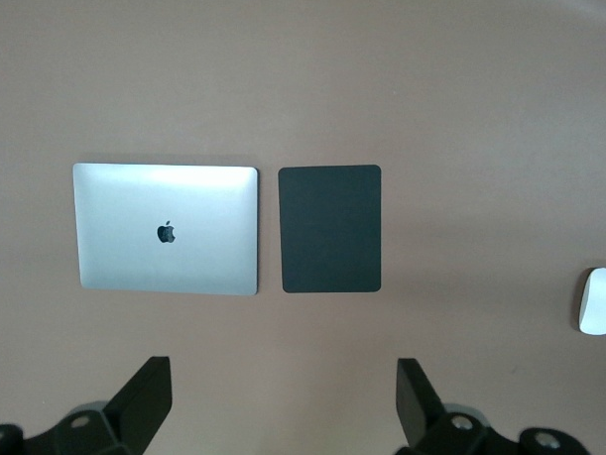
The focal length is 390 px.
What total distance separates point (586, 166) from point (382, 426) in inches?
21.72

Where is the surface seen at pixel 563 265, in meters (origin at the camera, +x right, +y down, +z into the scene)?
(0.429, 0.062, 0.621)

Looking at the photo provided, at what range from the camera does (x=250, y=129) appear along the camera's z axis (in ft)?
2.02

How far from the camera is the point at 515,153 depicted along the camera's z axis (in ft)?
1.97

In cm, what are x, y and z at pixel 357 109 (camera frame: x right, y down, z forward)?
(8.6, -18.5, 60.4)

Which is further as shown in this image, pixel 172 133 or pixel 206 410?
pixel 206 410

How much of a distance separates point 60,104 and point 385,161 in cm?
53.1

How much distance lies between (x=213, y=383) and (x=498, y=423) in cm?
50.7

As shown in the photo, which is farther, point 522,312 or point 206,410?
point 206,410

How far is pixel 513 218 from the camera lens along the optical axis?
615 mm

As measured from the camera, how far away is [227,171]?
615 mm

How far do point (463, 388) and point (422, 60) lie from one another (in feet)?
1.80

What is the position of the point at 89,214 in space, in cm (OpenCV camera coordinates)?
(-35.5, -2.1, 64.0)

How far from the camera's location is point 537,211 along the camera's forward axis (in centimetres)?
61.2

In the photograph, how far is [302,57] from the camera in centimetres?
59.8

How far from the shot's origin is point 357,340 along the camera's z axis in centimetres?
65.3

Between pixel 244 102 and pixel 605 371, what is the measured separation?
2.471 ft

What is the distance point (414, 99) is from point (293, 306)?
388 mm

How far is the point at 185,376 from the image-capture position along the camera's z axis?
0.68 metres

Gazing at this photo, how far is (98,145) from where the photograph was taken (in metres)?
0.63
